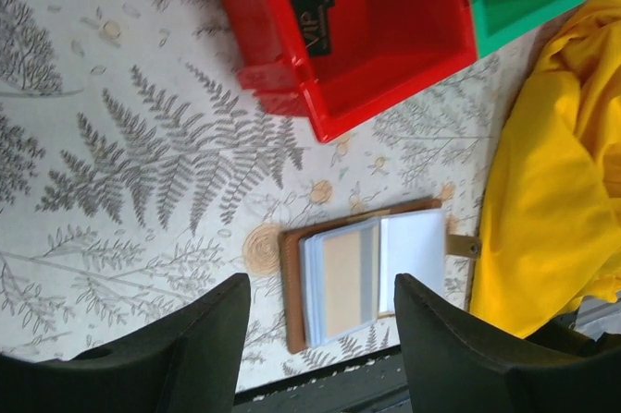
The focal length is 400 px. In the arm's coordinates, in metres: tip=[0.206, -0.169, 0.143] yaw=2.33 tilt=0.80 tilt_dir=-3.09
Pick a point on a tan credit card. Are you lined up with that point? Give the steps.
Tan credit card: pixel (342, 282)
Where the gripper would land if lowered straight down: (211, 205)
Gap right in the image ≈ 0.095 m
Gap up in the image ≈ -0.072 m
Image right, in the arm's axes = (cos(yaw), sin(yaw)) = (cos(2.33), sin(2.33)) = (-0.688, 0.725)
Image up, in the arm's axes = (-sin(yaw), cos(yaw)) = (-0.725, -0.688)
Move = gap right × image right + gap up × image up = 0.095 × (-0.688, 0.725) + (-0.072) × (-0.725, -0.688) = (-0.013, 0.118) m
Target = tip + move = (0.206, -0.169) + (-0.013, 0.118) = (0.193, -0.051) m
Distance to move = √((-0.013)² + 0.118²) = 0.119 m
Lined up (within 0.02 m)? 0.119 ≥ 0.02, so no
